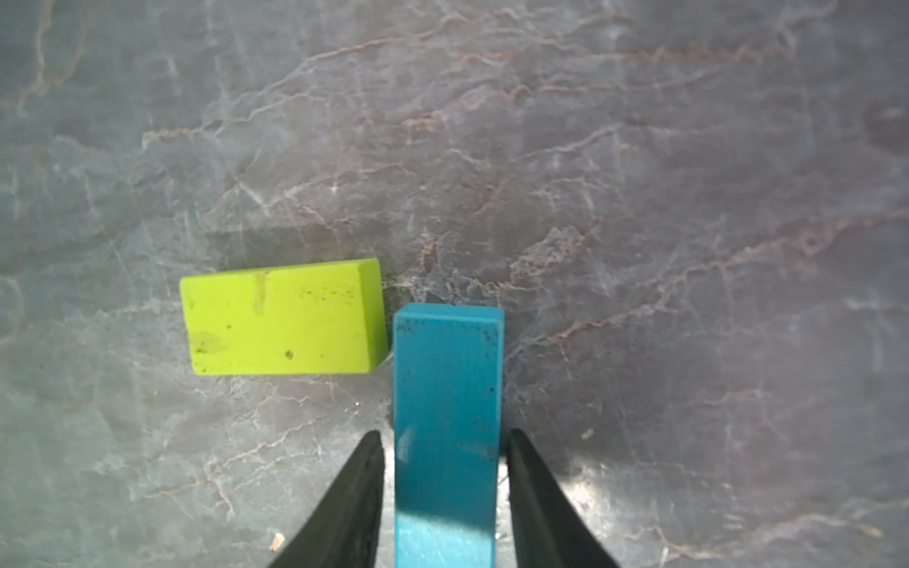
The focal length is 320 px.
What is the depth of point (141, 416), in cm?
12.7
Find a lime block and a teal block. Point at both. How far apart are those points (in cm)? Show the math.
Lime block: at (284, 319), depth: about 9.2 cm
Teal block: at (447, 394), depth: about 8.3 cm
Offset in the image plane: about 5.0 cm
Depth offset = 9.2 - 8.3 = 0.9 cm
Straight-line distance = sqrt(offset in the image plane^2 + depth offset^2) = sqrt(5.0^2 + 0.9^2) = 5.1 cm
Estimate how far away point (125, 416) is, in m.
0.129
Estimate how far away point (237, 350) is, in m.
0.096
